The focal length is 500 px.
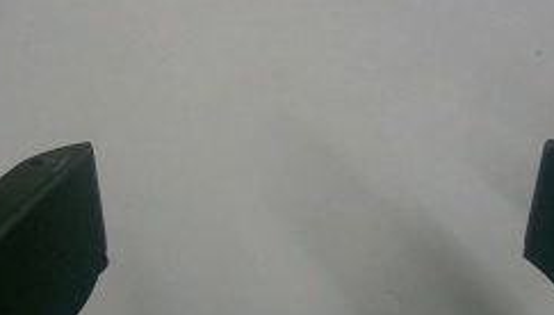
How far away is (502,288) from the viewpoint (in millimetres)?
126

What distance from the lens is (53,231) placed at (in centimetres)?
7.9

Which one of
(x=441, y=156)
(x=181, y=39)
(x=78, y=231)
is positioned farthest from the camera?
(x=181, y=39)

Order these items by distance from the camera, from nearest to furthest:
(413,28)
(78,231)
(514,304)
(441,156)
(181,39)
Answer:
(78,231) → (514,304) → (441,156) → (413,28) → (181,39)

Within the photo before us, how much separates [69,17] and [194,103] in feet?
0.281

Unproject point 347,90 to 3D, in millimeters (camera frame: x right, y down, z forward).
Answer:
(23, -22, 165)

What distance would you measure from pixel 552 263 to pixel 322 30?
0.378 ft

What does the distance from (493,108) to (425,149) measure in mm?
24

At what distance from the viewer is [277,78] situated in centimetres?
17.6

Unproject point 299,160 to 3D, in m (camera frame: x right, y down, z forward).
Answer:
(0.007, 0.001, 0.159)

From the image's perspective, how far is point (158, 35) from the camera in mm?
201

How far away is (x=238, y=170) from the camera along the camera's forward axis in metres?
0.164

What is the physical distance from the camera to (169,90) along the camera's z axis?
18.7 cm

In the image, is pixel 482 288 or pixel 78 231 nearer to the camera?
pixel 78 231

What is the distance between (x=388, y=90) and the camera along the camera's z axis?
0.161m

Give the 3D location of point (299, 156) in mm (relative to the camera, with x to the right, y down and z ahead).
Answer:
(7, 0, 160)

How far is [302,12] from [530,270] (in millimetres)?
116

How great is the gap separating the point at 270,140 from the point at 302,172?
0.017m

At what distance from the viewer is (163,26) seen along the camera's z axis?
0.665 ft

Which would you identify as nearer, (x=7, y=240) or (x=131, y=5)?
(x=7, y=240)

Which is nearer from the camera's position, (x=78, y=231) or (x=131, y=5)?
(x=78, y=231)

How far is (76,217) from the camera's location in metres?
0.087
